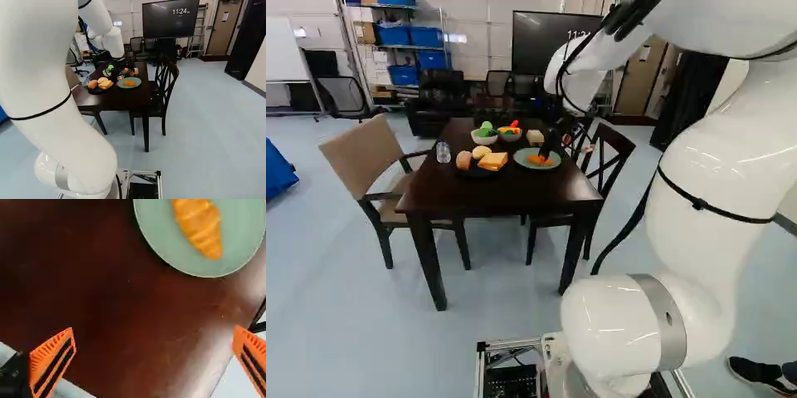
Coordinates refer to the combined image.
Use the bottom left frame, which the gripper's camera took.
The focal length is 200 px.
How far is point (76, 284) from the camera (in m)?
0.300
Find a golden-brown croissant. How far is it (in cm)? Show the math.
Position in the image: (196, 220)
Edges: (177, 224), (219, 216)
Size in pixels = sqrt((219 - 177)**2 + (224 - 216)**2) = 43 px
Physical size ~ 6.8 cm
Distance from the camera = focal length * physical size / size in pixels = 200 * 6.8 / 43 = 31.6 cm
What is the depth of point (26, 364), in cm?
12.2
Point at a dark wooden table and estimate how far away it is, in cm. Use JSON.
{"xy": [104, 283], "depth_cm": 31.1}
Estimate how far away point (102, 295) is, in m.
0.309
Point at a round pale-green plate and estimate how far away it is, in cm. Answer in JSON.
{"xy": [158, 213], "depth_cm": 33.4}
